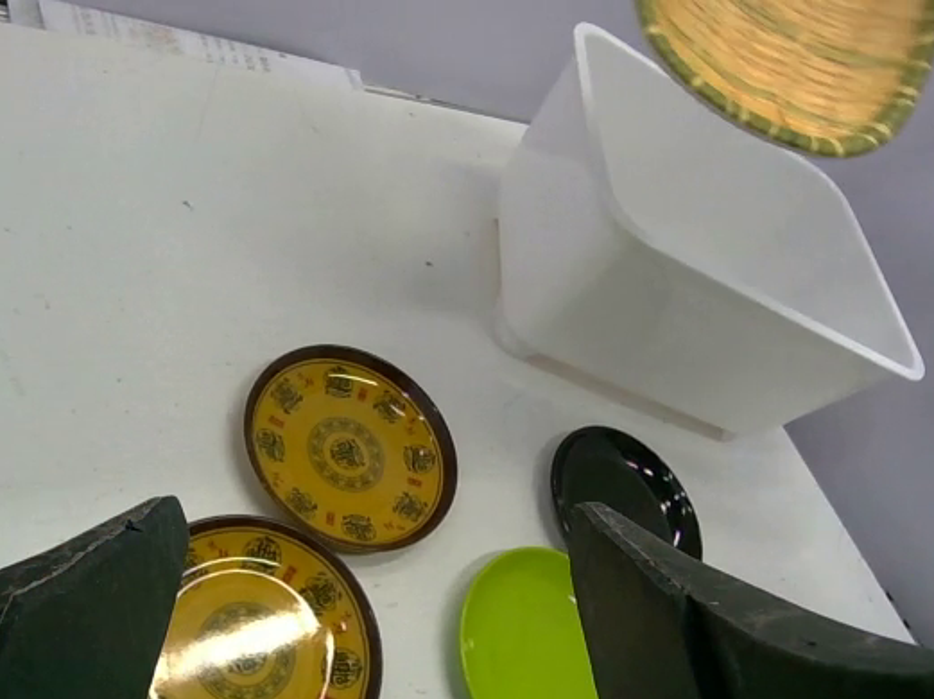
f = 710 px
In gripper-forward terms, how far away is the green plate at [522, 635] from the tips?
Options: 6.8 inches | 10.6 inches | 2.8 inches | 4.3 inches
4.3 inches
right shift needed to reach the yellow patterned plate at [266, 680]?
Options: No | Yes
No
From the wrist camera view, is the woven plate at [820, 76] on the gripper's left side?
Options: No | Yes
No
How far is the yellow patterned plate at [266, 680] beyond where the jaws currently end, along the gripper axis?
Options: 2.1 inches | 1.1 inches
2.1 inches
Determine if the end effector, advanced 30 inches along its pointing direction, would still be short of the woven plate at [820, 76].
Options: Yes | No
No
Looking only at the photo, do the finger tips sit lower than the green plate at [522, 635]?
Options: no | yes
no
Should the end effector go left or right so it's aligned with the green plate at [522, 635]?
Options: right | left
right
